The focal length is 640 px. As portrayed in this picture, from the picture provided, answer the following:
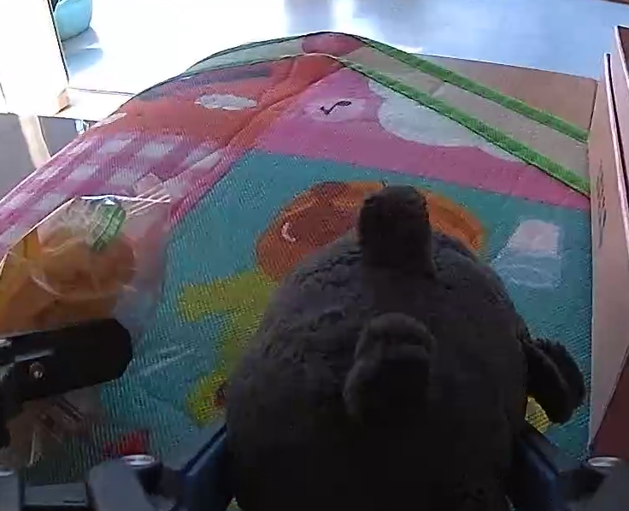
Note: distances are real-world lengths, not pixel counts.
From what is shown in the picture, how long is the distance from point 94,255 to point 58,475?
0.238 ft

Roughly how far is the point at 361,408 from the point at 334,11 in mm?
2208

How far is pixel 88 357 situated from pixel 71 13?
8.194 feet

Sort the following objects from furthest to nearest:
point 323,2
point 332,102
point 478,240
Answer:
point 323,2
point 332,102
point 478,240

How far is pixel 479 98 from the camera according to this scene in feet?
1.16

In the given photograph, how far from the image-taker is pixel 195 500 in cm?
9.6

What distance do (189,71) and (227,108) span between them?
0.281 ft

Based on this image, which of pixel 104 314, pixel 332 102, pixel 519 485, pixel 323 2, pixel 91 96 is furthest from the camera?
pixel 323 2

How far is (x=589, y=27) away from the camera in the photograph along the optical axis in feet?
6.20

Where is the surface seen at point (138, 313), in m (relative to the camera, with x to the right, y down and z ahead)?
(-0.055, 0.017, 0.192)

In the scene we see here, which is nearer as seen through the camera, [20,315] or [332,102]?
[20,315]

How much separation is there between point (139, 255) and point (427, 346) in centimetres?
11.2

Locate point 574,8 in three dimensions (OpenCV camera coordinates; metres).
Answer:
(0.912, -0.899, 2.028)

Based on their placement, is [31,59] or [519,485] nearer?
[519,485]

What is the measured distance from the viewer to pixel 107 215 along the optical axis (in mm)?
186

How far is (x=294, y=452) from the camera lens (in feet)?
0.35

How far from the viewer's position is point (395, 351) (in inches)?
3.93

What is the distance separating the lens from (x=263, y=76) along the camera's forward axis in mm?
395

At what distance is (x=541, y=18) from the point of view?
1.96m

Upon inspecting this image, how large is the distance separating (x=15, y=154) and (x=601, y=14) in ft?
6.62

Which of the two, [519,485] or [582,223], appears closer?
[519,485]

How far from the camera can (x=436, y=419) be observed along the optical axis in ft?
0.34

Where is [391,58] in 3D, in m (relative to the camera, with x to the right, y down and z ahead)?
(0.050, -0.131, 0.408)
